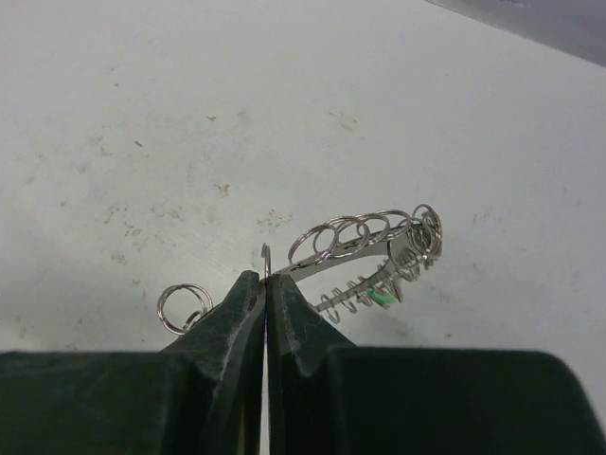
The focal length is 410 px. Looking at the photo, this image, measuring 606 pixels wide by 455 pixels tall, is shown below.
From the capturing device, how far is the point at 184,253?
43.0 cm

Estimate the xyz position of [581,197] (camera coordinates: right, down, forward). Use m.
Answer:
(0.284, -0.031, 0.437)

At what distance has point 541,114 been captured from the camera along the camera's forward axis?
0.47 meters

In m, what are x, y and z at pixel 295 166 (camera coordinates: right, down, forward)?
(-0.009, -0.068, 0.460)

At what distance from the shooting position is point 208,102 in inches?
19.45

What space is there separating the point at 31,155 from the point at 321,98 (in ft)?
1.18

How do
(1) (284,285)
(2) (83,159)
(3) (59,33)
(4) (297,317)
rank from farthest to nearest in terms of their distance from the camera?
(3) (59,33)
(2) (83,159)
(1) (284,285)
(4) (297,317)

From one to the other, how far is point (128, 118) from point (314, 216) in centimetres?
26.3

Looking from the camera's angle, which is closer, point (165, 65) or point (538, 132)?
point (538, 132)

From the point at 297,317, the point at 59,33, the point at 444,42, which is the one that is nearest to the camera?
the point at 297,317

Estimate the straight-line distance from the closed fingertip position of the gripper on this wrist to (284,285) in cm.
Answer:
3.0

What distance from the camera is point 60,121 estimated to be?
49.4cm

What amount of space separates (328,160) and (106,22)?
0.38 meters

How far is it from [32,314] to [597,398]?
54.5cm

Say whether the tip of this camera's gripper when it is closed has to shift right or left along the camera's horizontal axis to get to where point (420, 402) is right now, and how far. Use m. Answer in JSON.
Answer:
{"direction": "right", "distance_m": 0.023}

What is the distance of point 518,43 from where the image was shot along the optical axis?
50.6 centimetres

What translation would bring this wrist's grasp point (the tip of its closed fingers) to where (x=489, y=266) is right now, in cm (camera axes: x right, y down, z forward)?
(19.6, 2.1, 26.7)

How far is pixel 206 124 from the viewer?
1.586 ft

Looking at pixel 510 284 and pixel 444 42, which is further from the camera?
pixel 444 42

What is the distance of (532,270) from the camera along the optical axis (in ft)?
1.35

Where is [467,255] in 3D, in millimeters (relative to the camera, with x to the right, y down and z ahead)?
(162, 28, 420)

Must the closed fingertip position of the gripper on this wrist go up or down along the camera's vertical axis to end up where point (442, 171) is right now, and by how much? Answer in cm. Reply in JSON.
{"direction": "up", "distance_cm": 7.9}

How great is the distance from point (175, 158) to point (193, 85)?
104mm

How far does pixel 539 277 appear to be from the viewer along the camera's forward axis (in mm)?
411

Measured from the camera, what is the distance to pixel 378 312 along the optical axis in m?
0.40

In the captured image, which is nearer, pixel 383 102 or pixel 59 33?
pixel 383 102

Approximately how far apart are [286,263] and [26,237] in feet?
0.98
